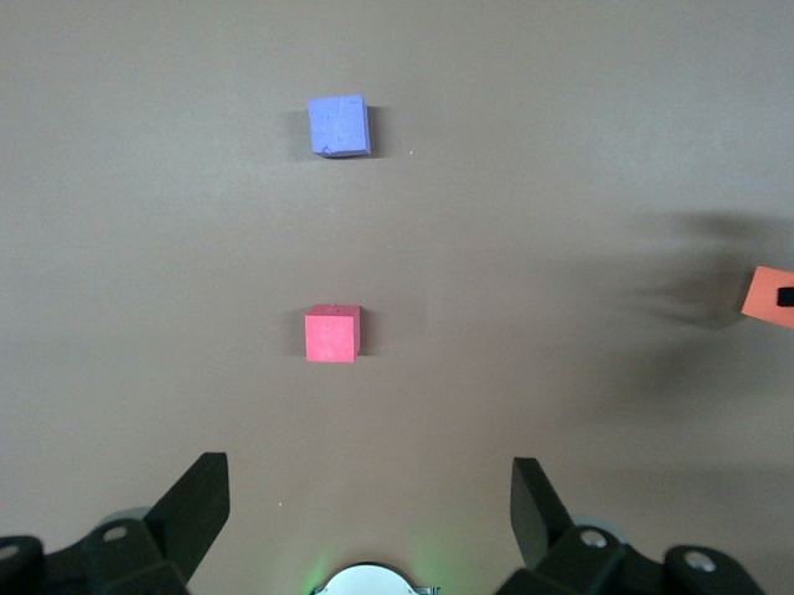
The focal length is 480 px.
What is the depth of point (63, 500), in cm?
71.7
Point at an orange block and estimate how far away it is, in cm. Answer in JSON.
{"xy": [769, 295], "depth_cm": 56.0}
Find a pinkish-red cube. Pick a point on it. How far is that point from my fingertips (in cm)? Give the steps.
Where the fingertips would meet: at (370, 484), depth ≈ 16.4 cm
Pinkish-red cube: at (333, 335), depth ≈ 58.9 cm
Ahead = object depth - fingertip depth = 58.9 - 16.4 = 42.5 cm
Right of the fingertips ≈ -7.2 cm
Down from the fingertips ≈ -2.3 cm
Straight-line distance = sqrt(ahead^2 + right^2 + down^2) = sqrt(42.5^2 + (-7.2)^2 + (-2.3)^2) = 43.2 cm
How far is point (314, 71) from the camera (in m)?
0.581
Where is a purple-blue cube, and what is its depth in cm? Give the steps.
Position in the image: (338, 127)
Edges: (337, 97), (342, 156)
Size in pixels = sqrt((342 - 337)^2 + (156 - 97)^2) = 59 px
Actual size ≈ 6.4 cm
Depth = focal length * actual size / size in pixels = 480 * 6.4 / 59 = 52.1 cm
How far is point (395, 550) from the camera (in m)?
0.718
